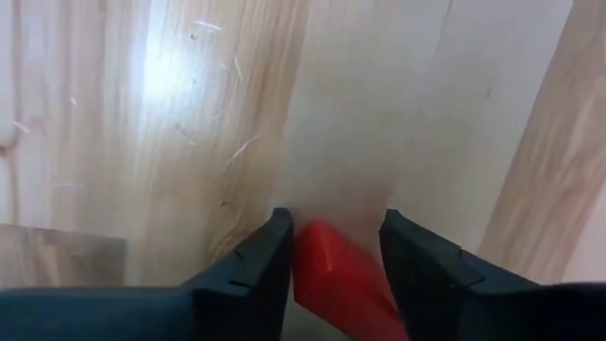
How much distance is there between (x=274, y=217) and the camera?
0.320ft

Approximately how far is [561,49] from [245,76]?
10.0 centimetres

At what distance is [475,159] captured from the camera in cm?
10.5

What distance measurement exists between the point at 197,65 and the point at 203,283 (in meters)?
0.058

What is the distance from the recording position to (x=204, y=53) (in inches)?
3.28

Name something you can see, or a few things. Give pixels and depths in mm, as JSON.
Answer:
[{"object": "small red wooden block", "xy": [343, 283], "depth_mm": 79}]

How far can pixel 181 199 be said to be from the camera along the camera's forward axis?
0.095 meters

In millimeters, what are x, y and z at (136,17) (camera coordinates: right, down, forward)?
(-44, -40, 78)

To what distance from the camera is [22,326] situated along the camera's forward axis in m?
0.037

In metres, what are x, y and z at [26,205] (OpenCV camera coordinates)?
(-0.082, 0.009, 0.089)

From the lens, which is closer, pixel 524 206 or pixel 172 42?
pixel 172 42

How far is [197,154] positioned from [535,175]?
0.387ft

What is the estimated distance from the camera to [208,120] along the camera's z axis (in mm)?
89

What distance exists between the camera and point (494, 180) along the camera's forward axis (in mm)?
109

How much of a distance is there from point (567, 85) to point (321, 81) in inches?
3.30

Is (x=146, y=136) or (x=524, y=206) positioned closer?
(x=146, y=136)

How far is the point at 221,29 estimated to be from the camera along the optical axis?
0.082 m
